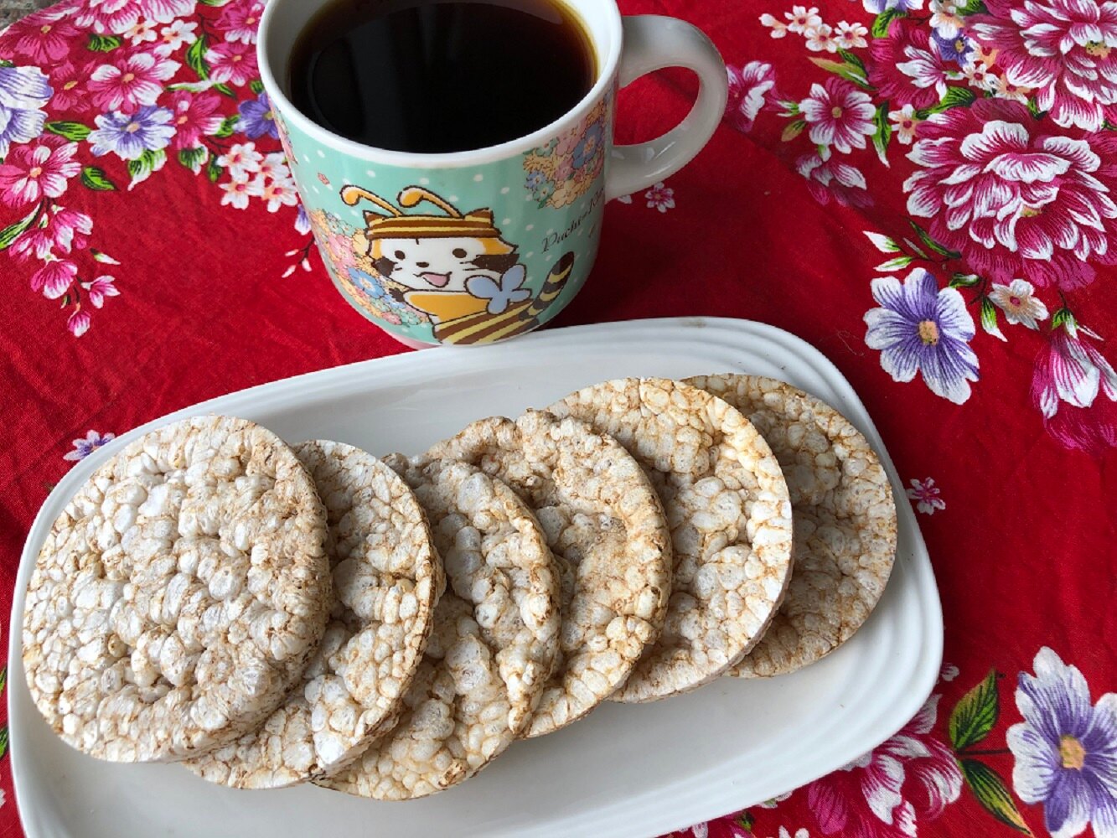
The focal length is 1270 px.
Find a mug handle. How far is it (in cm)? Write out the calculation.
Pixel: (697, 124)
Opposite edges: (648, 187), (684, 22)
Span in the image = √((684 − 648)² + (187 − 22)²) = 169 px
Real span ≈ 5.1 cm
Distance from the camera = focal length × real span / span in the image = 1270 × 5.1 / 169 = 38.3 cm
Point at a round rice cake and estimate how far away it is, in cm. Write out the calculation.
Pixel: (353, 633)
Opposite edges: (292, 783), (396, 475)
Span in the image = √((396 − 292)² + (783 − 475)²) = 325 px
Real span ≈ 8.5 cm
Distance from the camera = focal length × real span / span in the image = 1270 × 8.5 / 325 = 33.2 cm
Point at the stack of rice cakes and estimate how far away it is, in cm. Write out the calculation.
Pixel: (446, 583)
Opposite edges: (23, 650), (895, 509)
Span in the image = √((895 − 23)² + (650 − 509)²) = 883 px
Real span ≈ 23.7 cm
Distance from the camera = focal length × real span / span in the image = 1270 × 23.7 / 883 = 34.1 cm
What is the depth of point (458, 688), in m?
0.334
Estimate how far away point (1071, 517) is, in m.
0.405
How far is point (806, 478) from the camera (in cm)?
36.8
